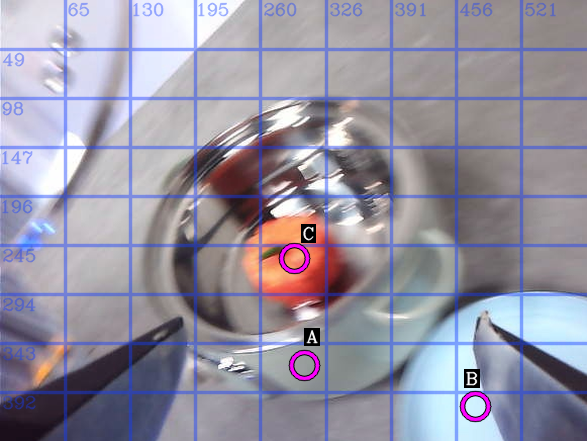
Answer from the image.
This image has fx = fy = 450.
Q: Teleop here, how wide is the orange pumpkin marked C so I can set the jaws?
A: 7.7 cm
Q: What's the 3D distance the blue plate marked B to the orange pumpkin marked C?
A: 18.0 cm
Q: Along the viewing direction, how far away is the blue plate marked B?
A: 35.2 cm
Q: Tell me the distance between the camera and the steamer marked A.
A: 31.3 cm
